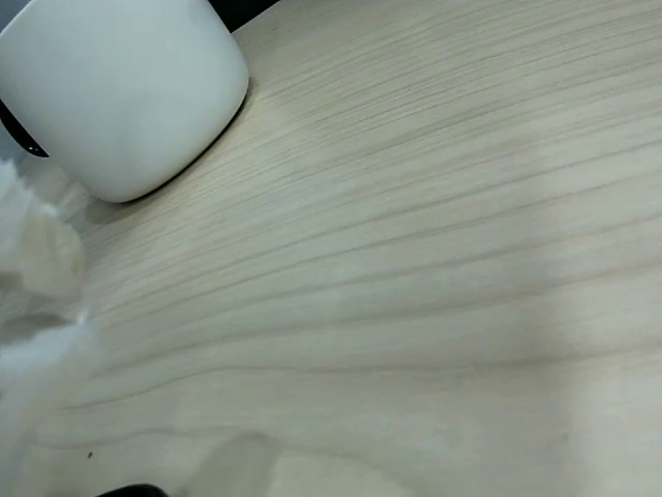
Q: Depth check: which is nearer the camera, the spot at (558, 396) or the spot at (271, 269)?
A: spot at (558, 396)
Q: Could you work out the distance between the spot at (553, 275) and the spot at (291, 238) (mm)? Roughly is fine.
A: 59
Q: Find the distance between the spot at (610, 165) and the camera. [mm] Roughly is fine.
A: 90
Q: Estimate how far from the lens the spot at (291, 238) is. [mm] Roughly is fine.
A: 125
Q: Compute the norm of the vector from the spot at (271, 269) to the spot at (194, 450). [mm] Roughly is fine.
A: 40
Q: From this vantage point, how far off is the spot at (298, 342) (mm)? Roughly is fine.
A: 103
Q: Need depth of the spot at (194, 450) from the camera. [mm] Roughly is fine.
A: 99
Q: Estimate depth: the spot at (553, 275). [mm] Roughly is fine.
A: 84
